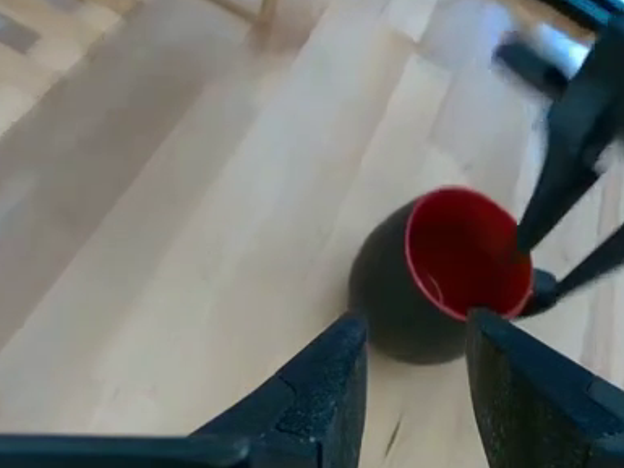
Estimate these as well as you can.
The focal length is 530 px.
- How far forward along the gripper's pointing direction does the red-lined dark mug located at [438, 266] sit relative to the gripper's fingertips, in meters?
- 0.251 m
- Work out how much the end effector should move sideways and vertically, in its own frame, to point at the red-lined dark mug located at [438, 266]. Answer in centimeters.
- 4.1 cm right, 9.3 cm down
